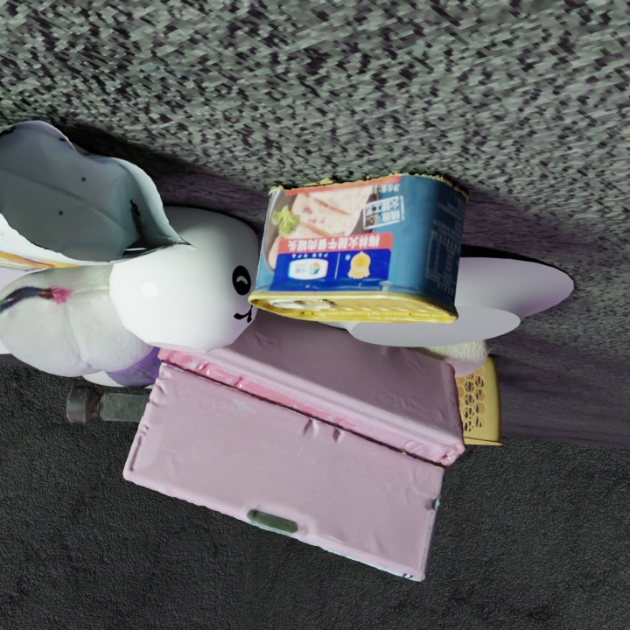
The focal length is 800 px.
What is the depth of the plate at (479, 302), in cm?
52.7
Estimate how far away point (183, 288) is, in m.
0.458
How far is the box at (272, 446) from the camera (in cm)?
56.8
